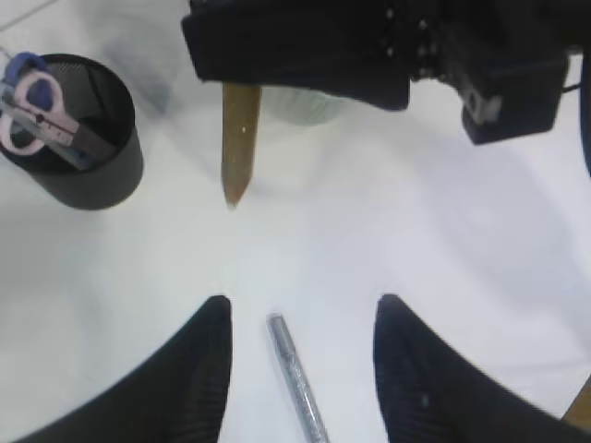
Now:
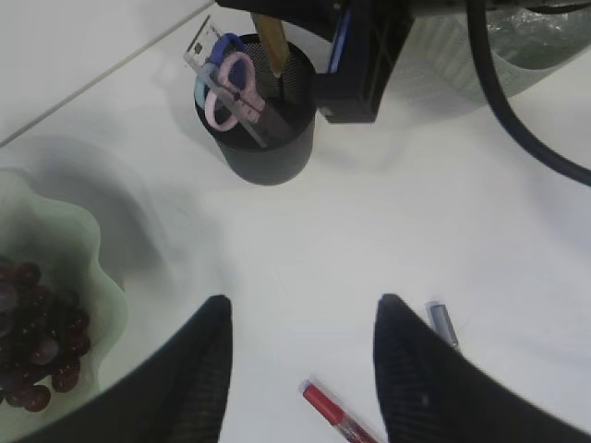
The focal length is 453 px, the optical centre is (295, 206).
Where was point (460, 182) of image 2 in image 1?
[291, 197]
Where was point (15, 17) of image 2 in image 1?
out of view
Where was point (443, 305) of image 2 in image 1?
[281, 317]
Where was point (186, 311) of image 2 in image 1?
[1, 358]
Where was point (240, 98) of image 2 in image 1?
[45, 120]
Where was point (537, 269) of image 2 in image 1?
[361, 273]
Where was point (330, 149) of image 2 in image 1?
[162, 170]
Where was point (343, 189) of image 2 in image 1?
[179, 210]
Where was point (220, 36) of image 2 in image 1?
[12, 57]
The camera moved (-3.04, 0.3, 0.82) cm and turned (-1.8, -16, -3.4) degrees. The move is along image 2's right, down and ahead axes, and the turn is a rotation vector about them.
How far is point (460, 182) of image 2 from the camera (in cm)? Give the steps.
In image 1: (291, 197)
Lens distortion: small
Corrected for the turn = (291, 197) rotated by (1.8, 16, 3.4) degrees = (422, 186)
Parallax in x = 422 - 460 = -38 px
Pixels from centre = 422 - 295 = 127 px
Depth = (focal length * move right - pixels from centre * move ahead) / parallax = (453 * (-3.04) - 127 * 0.82) / (-38) = (-1377.12 - 104.14) / (-38) = -1481.26 / (-38) = 39.0 cm
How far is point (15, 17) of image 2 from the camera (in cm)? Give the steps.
In image 1: out of view, so can't triangulate
Depth by eye: about 43.2 cm
